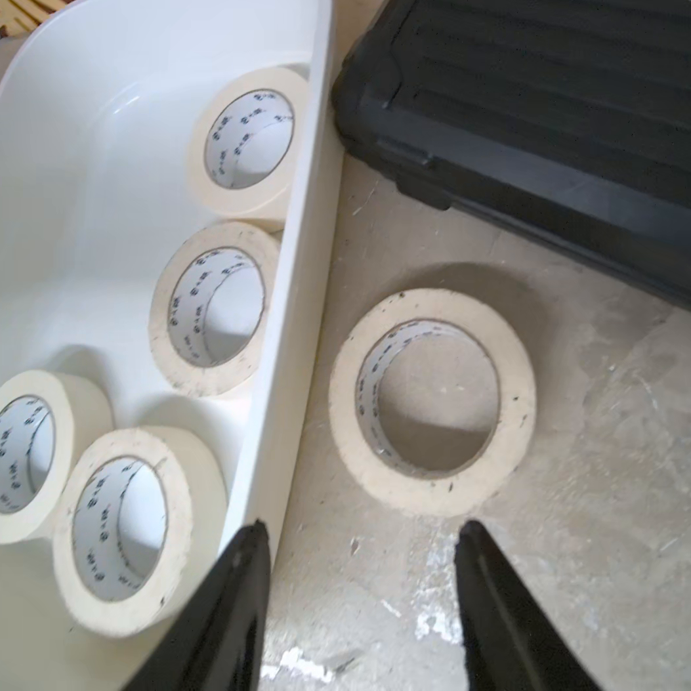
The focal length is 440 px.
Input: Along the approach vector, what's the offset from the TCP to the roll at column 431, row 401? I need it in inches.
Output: 6.2
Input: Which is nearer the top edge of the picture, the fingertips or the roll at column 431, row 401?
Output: the roll at column 431, row 401
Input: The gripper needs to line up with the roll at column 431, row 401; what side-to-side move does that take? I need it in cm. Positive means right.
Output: 4.6
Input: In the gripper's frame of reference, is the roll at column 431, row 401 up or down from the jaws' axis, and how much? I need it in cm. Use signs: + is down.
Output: 9.0
